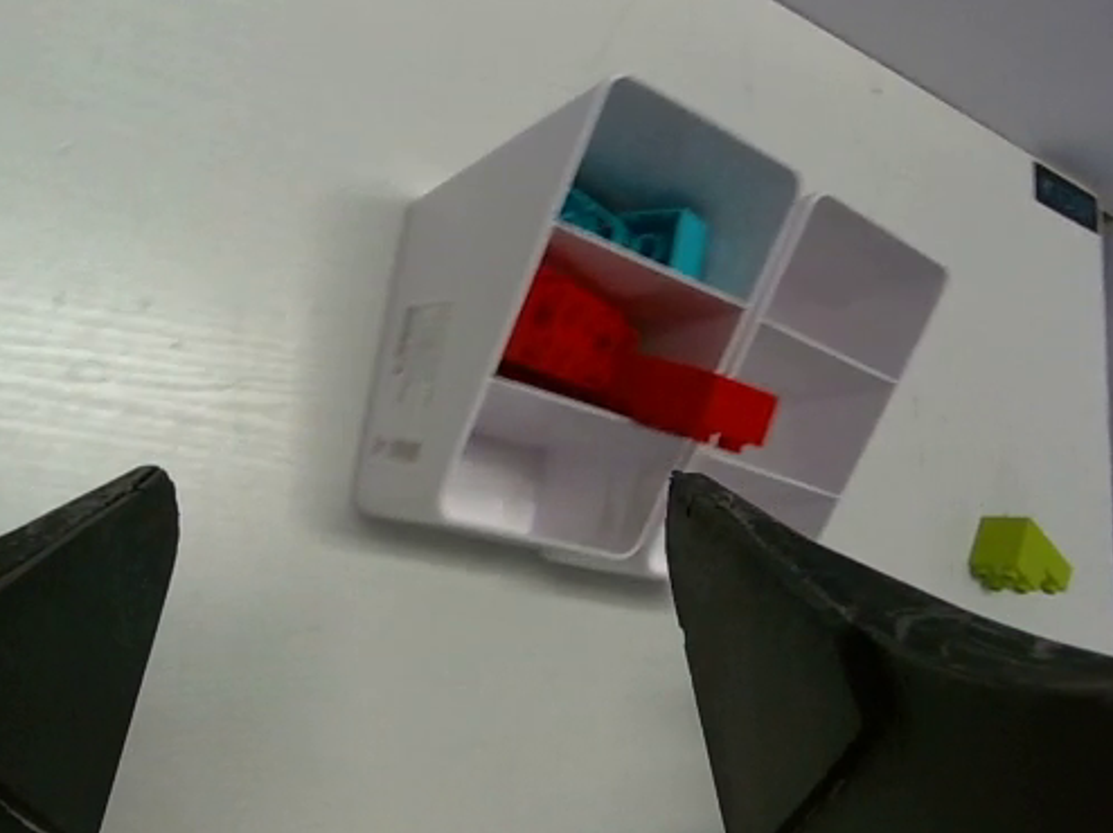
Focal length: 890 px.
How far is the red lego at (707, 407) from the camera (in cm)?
31.0
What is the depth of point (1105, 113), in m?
0.634
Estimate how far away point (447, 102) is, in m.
0.407
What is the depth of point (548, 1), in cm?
44.5
